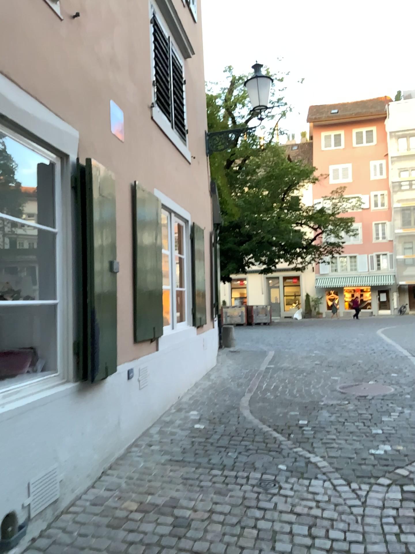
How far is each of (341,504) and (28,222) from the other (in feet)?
8.89

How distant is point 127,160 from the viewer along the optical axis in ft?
13.6

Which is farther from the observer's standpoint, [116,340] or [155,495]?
[116,340]

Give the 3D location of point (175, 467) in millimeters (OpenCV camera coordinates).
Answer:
(-230, 1432, 3363)

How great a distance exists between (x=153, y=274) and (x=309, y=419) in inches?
81.9

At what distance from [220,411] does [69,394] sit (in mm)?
2222

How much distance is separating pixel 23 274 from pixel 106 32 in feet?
6.97

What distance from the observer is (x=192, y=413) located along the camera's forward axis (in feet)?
15.3

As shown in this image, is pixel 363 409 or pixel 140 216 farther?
pixel 363 409

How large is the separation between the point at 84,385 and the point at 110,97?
232cm

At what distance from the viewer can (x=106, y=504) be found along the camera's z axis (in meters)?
2.82

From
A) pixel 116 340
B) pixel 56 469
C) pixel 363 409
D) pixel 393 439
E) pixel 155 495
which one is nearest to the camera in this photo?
pixel 56 469

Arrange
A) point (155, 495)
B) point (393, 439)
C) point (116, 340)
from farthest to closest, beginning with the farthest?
point (393, 439)
point (116, 340)
point (155, 495)

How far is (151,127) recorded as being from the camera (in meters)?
4.99

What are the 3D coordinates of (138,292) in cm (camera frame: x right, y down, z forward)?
(-62, 19, 416)

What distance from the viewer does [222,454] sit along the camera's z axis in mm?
3604

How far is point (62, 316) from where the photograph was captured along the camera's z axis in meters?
3.07

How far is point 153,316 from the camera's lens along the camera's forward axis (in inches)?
179

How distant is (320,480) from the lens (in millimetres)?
3154

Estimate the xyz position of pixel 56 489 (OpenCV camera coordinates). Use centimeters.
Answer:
(-88, 127, 269)

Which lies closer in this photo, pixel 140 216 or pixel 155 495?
pixel 155 495

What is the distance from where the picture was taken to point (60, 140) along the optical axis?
295 centimetres

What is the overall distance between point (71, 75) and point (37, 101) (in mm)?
558
